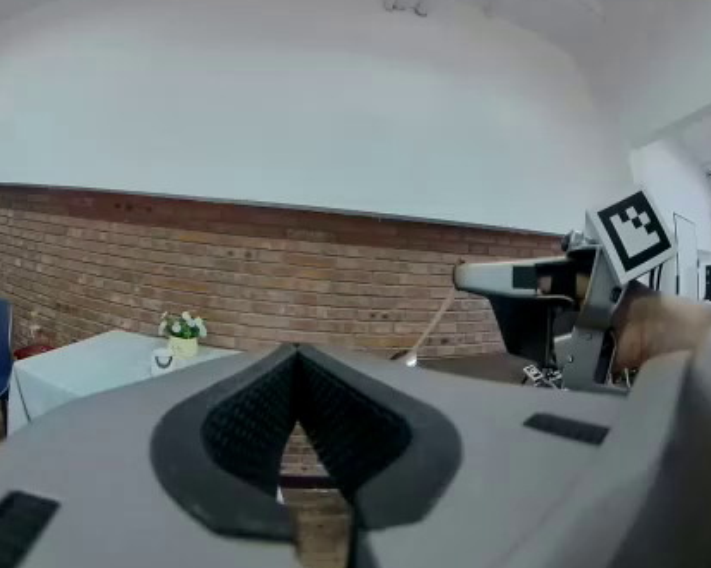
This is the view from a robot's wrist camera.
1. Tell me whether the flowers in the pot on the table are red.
No, they are white.
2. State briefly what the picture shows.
Two gripper devices in a room with a brick wall, one of them holding a long, thin utensil, with a cloth-covered table and potted white flowers to the left.
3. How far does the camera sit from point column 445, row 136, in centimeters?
about 118.0cm
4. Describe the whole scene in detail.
A grey gripper with dark, ridged fingers fills the foreground, and another gripper-like device with a black-and-white square marker is on the right, holding a long, thin utensil. Behind them is a brick wall with a large white panel above it. On the left, a table with a pale cloth holds a small pot of white flowers.
